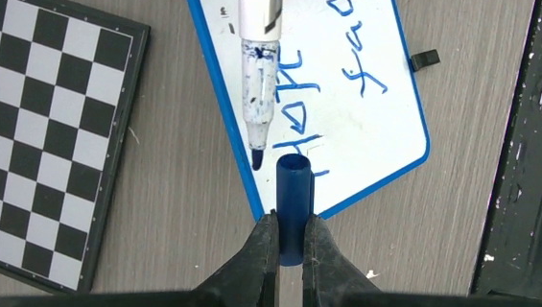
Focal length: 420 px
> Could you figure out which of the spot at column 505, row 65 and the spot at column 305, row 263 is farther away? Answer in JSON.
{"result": "spot at column 505, row 65"}
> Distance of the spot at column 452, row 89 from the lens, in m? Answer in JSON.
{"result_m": 0.386}
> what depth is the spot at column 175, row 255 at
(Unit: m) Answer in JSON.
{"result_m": 0.464}
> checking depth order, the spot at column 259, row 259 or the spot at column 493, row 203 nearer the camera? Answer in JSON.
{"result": "spot at column 259, row 259"}
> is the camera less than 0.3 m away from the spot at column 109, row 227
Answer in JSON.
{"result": false}
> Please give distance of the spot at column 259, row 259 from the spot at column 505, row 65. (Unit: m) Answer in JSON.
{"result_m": 0.369}
